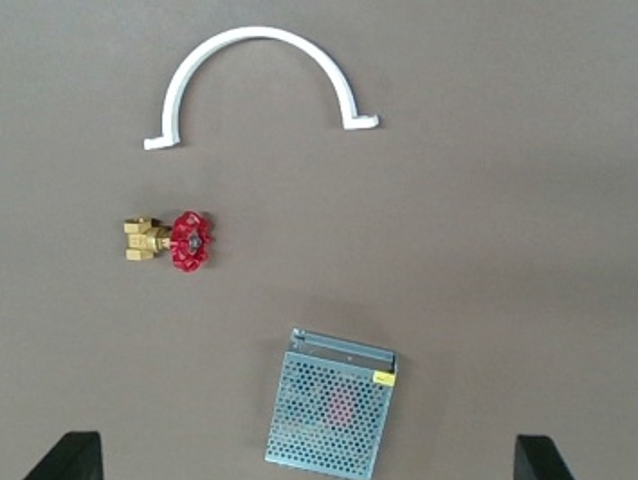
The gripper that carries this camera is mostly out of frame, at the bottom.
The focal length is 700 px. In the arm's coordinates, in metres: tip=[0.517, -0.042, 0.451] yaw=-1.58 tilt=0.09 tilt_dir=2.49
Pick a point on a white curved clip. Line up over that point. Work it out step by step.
White curved clip: pixel (352, 121)
Where the gripper would land: (369, 195)
Offset right in the image ≈ -0.012 m
Offset up in the image ≈ 0.065 m
Image right, in the arm's axes = (cos(yaw), sin(yaw)) = (cos(-1.58), sin(-1.58)) = (-0.009, -1.000)
Image up, in the arm's axes = (-sin(yaw), cos(yaw)) = (1.000, -0.009)
Move = offset right × image right + offset up × image up = -0.012 × (-0.009, -1.000) + 0.065 × (1.000, -0.009) = (0.065, 0.011) m
New position = tip + move = (0.517, -0.042) + (0.065, 0.011) = (0.582, -0.031) m
Length of the move = √(0.065² + 0.011²) = 0.066 m
Lined up before the move (within 0.02 m)? 0.066 ≥ 0.02, so no
